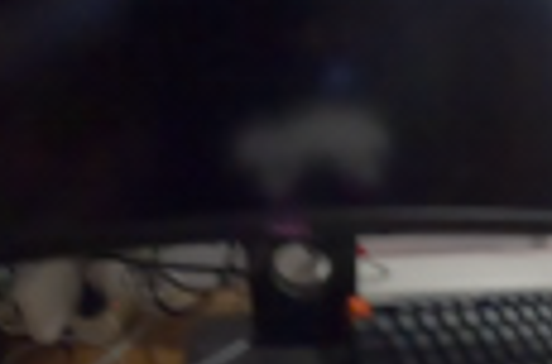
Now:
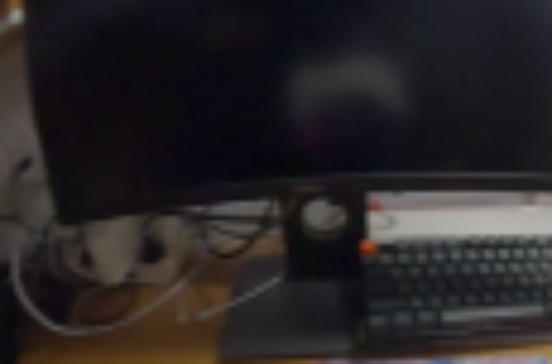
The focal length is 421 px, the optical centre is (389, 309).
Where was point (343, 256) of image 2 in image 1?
[323, 316]
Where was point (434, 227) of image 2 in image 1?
[436, 279]
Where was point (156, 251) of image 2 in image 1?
[96, 302]
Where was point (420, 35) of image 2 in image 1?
[453, 14]
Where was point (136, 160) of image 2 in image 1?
[53, 181]
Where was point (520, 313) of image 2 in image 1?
out of view
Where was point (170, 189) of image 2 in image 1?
[93, 223]
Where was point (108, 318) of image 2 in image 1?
out of view
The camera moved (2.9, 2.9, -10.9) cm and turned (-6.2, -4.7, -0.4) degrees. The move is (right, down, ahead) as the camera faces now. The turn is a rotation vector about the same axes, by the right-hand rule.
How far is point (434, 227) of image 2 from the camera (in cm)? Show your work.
In image 1: (436, 279)
Lens distortion: small
Without the rotation = (436, 279) rotated by (6.2, 4.7, 0.4) degrees = (473, 232)
Disparity in x = 473 - 434 = 39 px
Pixels from centre = 473 - 389 = 84 px
Depth = (focal length · move right - pixels from centre · move ahead) / disparity = (421 · 2.9 - 84 · (-10.9)) / 39 = (1220.9 - (-915.6)) / 39 = 2136.5 / 39 = 54.8 cm
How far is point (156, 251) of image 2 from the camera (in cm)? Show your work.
In image 1: (96, 302)
Lens distortion: too large to triangulate
Depth ≈ 54.1 cm
